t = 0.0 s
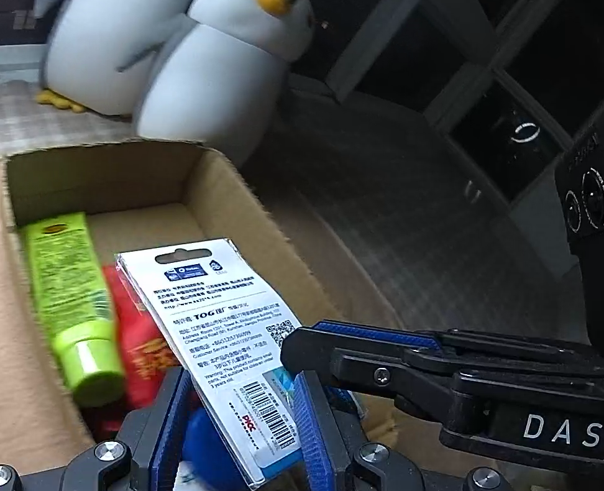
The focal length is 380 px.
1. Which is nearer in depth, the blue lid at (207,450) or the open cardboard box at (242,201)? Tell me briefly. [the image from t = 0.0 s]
Closer: the blue lid
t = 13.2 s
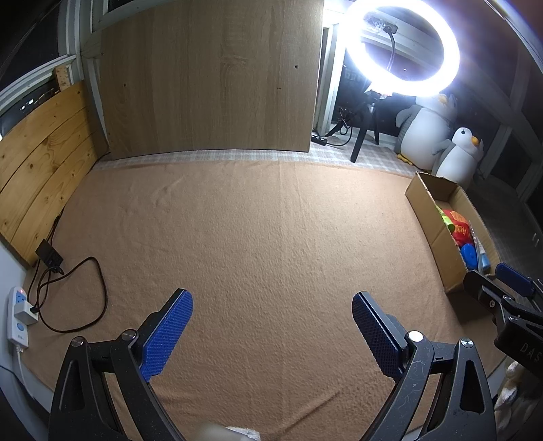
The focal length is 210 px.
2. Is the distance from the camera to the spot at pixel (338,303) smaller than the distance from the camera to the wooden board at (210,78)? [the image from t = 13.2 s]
yep
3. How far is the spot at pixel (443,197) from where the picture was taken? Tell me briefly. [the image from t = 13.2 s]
39.4 cm, roughly.
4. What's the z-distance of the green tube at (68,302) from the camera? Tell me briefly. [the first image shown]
Looks like 16.7 cm.
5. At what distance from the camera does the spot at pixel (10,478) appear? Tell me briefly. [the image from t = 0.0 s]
Roughly 5.1 cm.
